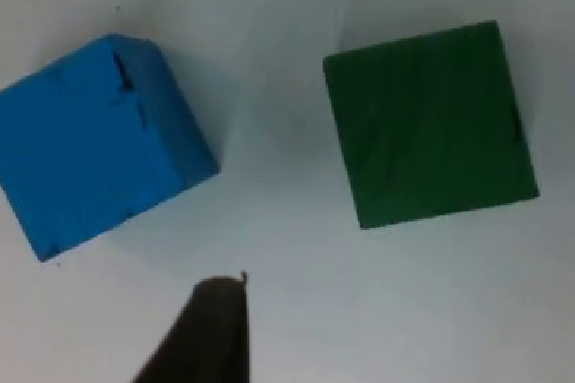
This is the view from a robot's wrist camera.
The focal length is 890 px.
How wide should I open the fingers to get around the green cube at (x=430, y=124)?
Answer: 4.8 cm.
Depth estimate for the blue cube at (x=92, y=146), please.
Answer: 25.3 cm.
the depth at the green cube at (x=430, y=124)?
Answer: 23.9 cm.
